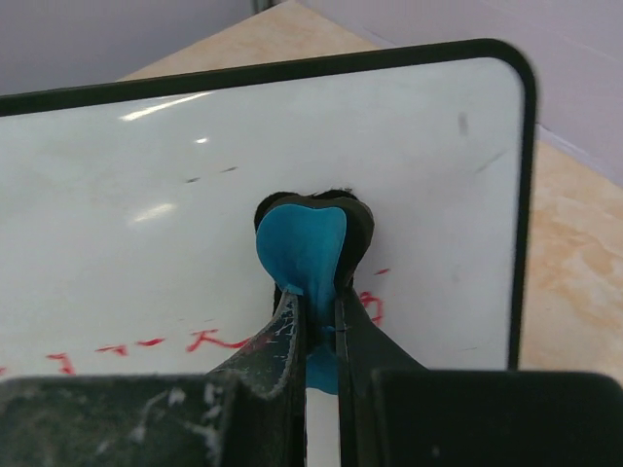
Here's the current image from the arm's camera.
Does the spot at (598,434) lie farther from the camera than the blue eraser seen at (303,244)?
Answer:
Nope.
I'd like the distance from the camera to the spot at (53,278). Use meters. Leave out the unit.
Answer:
0.147
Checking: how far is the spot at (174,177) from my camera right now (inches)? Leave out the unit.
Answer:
5.4
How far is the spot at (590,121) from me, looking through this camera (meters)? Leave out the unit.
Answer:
0.339
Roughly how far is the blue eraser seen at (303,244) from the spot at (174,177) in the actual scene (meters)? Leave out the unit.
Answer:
0.047
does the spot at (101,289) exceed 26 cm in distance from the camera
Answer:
Nope.
